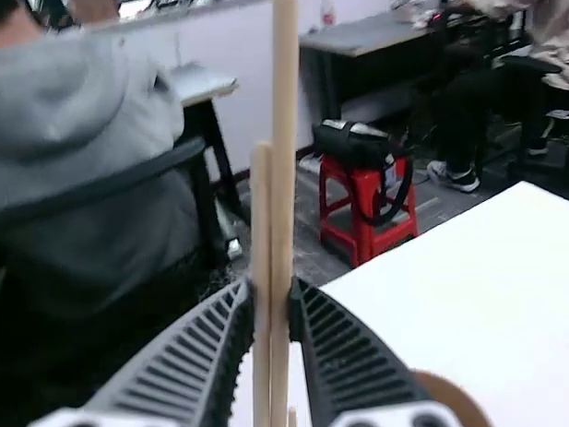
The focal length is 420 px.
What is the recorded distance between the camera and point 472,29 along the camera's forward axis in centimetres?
165.7

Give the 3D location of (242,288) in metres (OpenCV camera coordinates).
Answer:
(-0.012, 0.022, 0.122)

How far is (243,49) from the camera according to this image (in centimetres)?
200.4

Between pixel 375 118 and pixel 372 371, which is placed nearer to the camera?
pixel 372 371

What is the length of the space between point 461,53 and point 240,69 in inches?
39.19

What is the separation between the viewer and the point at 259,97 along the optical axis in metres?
2.149

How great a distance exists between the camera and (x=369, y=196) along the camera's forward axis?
1482 millimetres

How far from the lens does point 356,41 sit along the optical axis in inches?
69.20

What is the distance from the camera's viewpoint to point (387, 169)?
1.439 m

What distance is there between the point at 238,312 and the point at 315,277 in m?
1.595

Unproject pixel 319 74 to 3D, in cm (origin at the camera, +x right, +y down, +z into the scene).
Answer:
(18.2, -72.5, 216.7)

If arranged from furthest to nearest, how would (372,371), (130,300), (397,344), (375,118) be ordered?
(375,118) → (130,300) → (397,344) → (372,371)

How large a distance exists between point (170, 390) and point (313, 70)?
2.226 metres

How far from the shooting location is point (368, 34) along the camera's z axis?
71.59 inches

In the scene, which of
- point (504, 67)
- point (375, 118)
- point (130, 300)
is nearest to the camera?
point (130, 300)

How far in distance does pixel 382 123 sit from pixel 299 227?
0.847m

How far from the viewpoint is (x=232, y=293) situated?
0.119m

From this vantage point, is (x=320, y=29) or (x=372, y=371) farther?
(x=320, y=29)

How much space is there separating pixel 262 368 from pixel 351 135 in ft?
4.477

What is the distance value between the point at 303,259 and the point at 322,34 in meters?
1.099

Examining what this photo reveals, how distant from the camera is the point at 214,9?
1.876 m

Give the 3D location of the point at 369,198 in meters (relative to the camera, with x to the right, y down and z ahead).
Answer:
(0.303, -0.053, 1.485)
